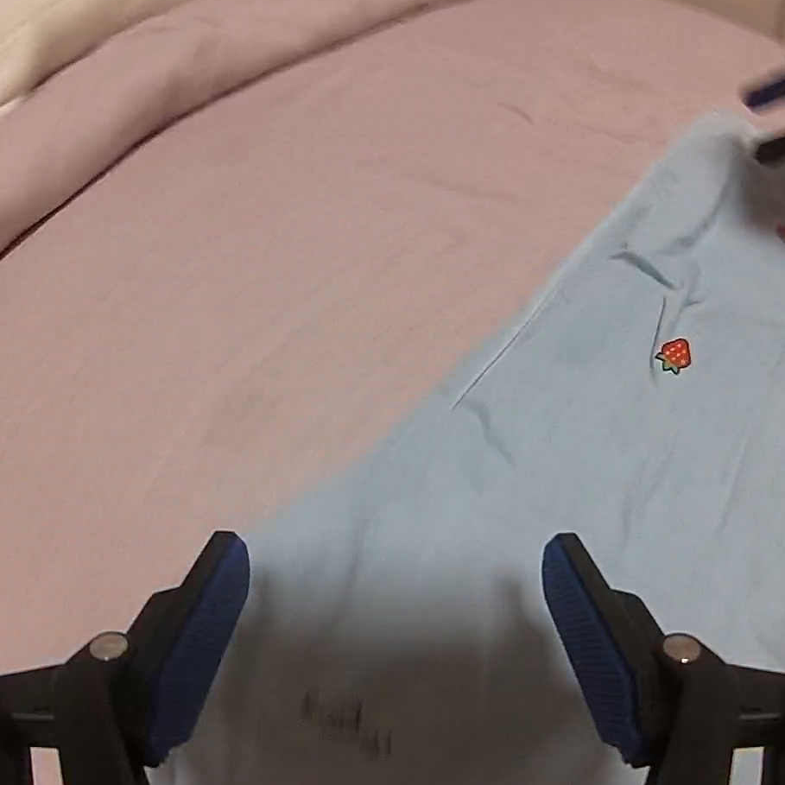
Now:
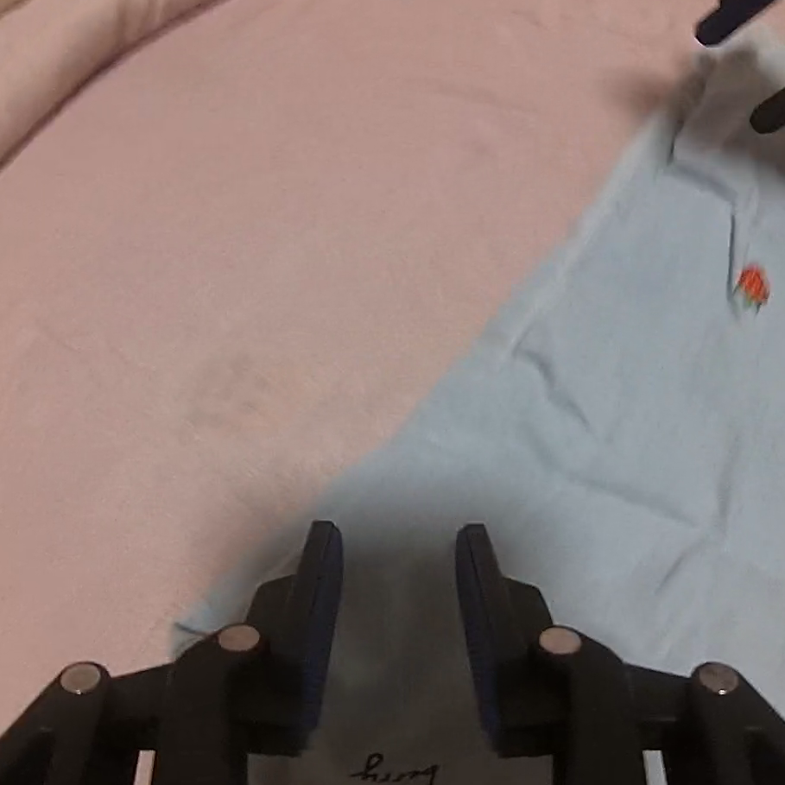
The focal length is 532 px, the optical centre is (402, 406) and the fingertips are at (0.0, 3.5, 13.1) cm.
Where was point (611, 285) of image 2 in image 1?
[549, 352]
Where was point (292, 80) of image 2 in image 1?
[316, 166]
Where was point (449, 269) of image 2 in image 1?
[418, 335]
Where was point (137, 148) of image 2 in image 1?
[183, 215]
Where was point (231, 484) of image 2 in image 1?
[228, 494]
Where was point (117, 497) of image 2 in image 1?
[135, 498]
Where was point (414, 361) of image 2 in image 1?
[379, 407]
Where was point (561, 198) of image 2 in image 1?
[519, 279]
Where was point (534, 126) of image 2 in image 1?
[508, 219]
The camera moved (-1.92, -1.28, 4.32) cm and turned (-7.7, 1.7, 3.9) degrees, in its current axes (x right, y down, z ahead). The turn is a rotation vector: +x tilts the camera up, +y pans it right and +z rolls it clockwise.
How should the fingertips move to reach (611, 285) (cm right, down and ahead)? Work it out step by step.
Same point in image 1: (549, 352)
Lens distortion: too large to triangulate
Depth ≈ 16.6 cm
Right of the camera ≈ 7.0 cm
Down from the camera ≈ -4.1 cm
Offset = (right, down, depth) - fingertips = (7.0, -4.1, 16.6) - (0.0, 3.5, 13.1) = (7.0, -7.6, 3.5) cm
If I closed now, would that point be between the fingertips? no
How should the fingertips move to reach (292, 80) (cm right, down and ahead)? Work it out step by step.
Same point in image 1: (316, 166)
Lens distortion: too large to triangulate
Depth ≈ 24.5 cm
Right of the camera ≈ -6.0 cm
Down from the camera ≈ -17.7 cm
Offset = (right, down, depth) - fingertips = (-6.0, -17.7, 24.5) - (0.0, 3.5, 13.1) = (-6.0, -21.2, 11.4) cm
If I closed now, would that point be between the fingertips? no
